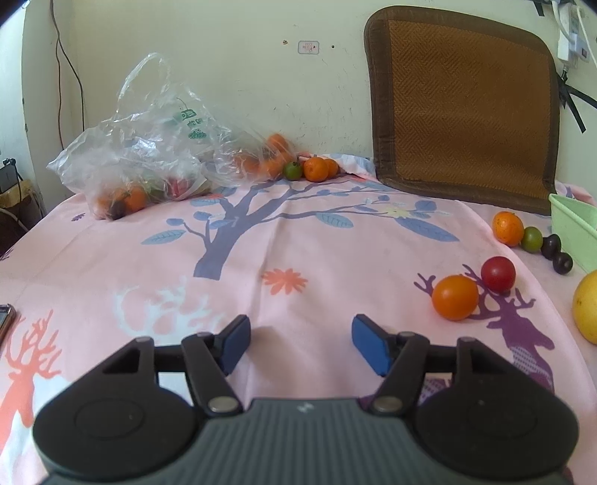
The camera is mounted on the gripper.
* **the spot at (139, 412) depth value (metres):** 0.049
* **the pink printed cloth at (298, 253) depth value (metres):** 0.230
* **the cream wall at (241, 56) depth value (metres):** 0.370
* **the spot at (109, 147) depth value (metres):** 0.311
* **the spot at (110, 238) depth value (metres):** 0.255
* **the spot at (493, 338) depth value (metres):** 0.148
